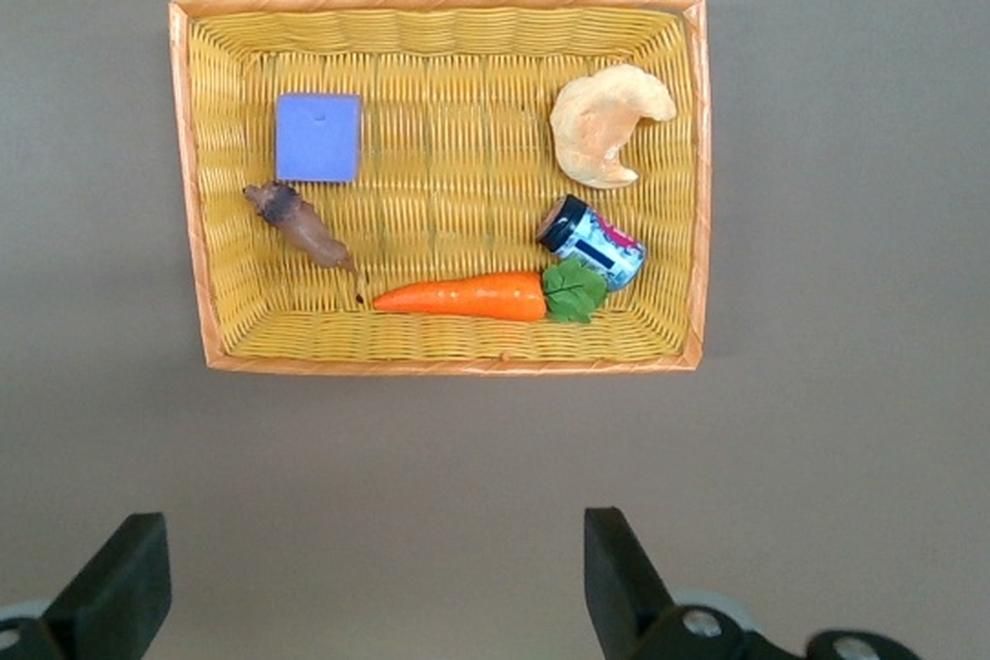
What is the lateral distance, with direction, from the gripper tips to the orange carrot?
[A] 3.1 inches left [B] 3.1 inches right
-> [B] 3.1 inches right
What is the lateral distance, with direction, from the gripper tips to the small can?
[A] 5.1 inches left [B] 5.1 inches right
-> [B] 5.1 inches right
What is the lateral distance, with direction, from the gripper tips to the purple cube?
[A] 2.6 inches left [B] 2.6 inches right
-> [A] 2.6 inches left
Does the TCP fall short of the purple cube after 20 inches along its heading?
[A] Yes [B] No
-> [B] No
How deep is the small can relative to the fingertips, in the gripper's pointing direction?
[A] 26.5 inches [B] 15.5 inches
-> [B] 15.5 inches
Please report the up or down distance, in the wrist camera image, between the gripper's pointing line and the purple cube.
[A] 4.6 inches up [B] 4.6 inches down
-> [A] 4.6 inches up
